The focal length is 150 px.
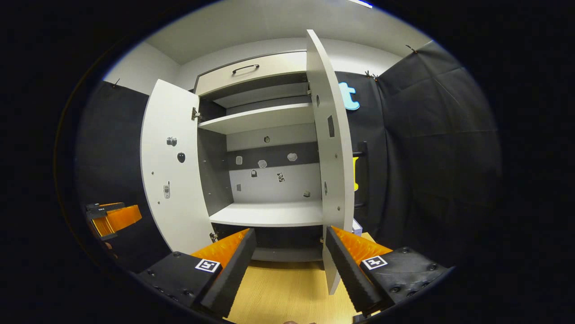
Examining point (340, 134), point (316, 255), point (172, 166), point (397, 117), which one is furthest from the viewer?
point (397, 117)

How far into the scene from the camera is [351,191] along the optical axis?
6.50 inches

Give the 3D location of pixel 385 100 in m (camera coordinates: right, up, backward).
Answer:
(0.637, 0.482, -0.692)

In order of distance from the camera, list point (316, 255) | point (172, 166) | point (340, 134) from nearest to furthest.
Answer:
point (340, 134)
point (172, 166)
point (316, 255)

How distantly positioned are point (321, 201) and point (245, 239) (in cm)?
50.6

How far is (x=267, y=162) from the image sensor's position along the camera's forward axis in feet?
2.076

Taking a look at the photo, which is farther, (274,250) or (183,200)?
(274,250)

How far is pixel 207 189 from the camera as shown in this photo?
48.4cm

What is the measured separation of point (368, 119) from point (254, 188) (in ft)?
2.592

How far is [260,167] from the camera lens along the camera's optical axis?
0.638m

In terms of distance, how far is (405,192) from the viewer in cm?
61.5

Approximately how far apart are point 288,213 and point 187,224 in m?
0.356

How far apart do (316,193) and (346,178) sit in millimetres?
471

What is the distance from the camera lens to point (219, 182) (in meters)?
0.574

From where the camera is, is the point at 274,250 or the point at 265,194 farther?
the point at 265,194

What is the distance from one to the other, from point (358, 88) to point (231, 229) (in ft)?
3.778

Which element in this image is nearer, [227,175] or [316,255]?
[316,255]

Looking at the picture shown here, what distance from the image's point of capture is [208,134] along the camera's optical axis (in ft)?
1.685

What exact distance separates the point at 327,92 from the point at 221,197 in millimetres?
595

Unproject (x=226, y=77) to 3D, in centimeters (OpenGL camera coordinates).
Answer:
(-23.4, 37.7, -41.1)

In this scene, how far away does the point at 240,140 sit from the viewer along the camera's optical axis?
25.20 inches

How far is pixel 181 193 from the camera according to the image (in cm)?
33.9

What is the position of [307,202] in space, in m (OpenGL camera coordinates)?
(0.078, -0.178, -0.587)
